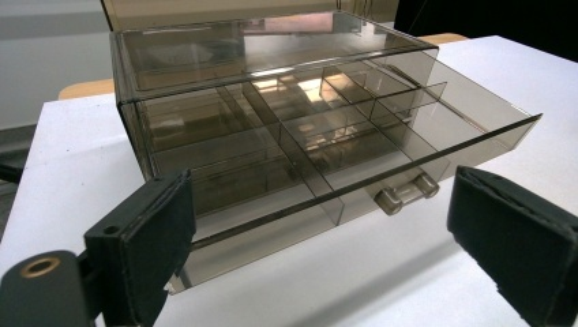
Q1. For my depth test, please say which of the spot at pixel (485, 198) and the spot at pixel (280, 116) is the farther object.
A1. spot at pixel (280, 116)

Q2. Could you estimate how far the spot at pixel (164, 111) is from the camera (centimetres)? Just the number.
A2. 16.8

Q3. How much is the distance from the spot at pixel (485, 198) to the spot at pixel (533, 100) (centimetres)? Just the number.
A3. 43.8

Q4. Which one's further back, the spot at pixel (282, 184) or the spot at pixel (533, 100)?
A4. spot at pixel (533, 100)

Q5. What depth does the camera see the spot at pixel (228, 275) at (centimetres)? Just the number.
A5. 19.3

